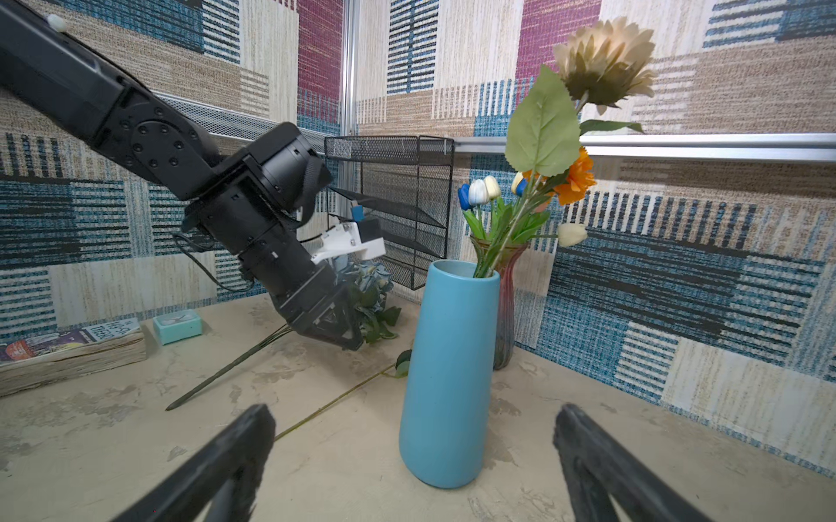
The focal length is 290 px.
Input: For a narrow frame that holds only half the photo, right or left, which half should go in so the orange flower located at x=570, y=192 is included?
Output: right
Input: Using the usual image convention with the origin at the top-left corner, which has a greater row index: the blue vase or the orange flower located at x=570, y=192?
Output: the blue vase
Input: If the photo is cropped starting at the upper edge, would the blue vase be removed before the orange flower located at x=570, y=192?
Output: no
